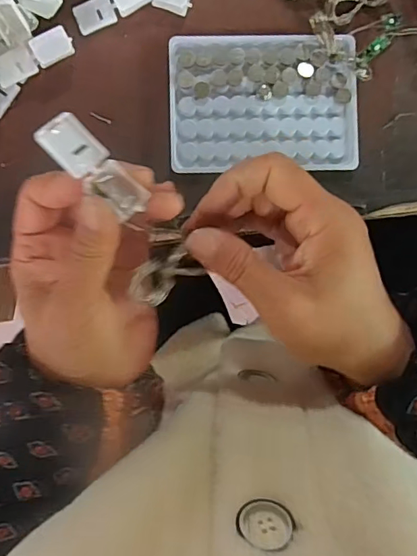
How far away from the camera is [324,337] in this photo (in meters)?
0.231

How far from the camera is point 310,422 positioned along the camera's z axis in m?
0.257

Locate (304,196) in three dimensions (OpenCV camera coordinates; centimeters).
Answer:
(4.5, -3.9, 22.5)

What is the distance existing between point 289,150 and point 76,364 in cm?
20.2

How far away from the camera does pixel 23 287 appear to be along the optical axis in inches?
9.79

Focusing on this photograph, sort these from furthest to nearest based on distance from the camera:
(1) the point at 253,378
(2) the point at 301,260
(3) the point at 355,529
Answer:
(1) the point at 253,378 → (2) the point at 301,260 → (3) the point at 355,529

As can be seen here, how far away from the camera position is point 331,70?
327 millimetres

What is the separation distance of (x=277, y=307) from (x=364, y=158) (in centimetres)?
16.3

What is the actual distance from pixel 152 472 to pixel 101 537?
0.116ft

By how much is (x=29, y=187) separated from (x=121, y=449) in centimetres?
14.5

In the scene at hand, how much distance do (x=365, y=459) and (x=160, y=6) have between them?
30.6cm

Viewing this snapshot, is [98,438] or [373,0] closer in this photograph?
[98,438]

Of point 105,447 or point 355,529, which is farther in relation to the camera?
point 105,447

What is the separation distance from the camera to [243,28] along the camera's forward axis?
327 mm

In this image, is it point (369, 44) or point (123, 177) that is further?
point (369, 44)

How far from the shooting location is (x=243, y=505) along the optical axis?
0.228 m

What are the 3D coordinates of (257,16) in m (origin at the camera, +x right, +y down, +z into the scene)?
(0.035, -0.186, 0.326)

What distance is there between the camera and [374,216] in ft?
1.137

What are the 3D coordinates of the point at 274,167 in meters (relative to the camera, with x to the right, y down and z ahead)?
(0.032, -0.054, 0.228)

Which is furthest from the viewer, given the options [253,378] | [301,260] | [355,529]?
[253,378]

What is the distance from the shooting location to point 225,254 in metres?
0.238

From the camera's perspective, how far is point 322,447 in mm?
239

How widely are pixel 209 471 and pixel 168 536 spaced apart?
0.034 meters
